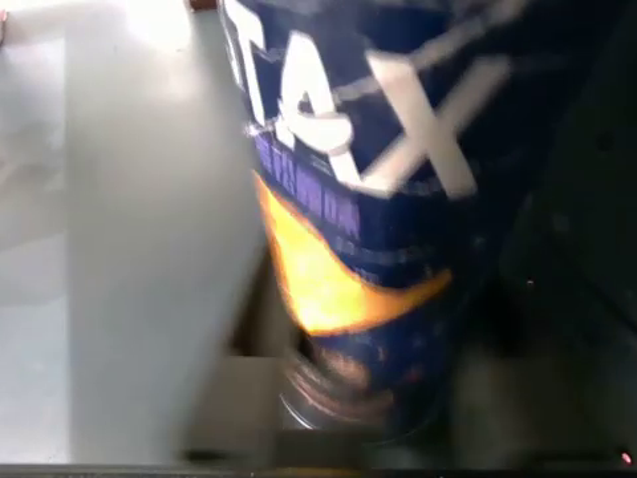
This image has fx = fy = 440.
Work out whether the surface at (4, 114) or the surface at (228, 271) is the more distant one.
The surface at (4, 114).
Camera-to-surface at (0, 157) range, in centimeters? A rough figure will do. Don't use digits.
Twenty-seven centimetres.
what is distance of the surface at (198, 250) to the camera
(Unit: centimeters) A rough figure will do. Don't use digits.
Twenty-one centimetres.
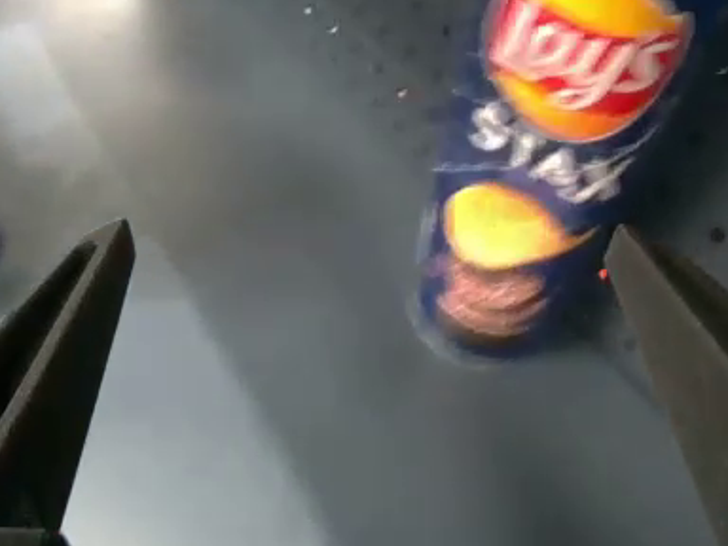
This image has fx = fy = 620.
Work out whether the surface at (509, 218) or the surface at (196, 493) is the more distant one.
The surface at (196, 493).
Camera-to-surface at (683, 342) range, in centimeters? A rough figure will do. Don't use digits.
Ten centimetres.
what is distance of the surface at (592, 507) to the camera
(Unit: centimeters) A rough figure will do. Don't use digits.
Twenty-seven centimetres.
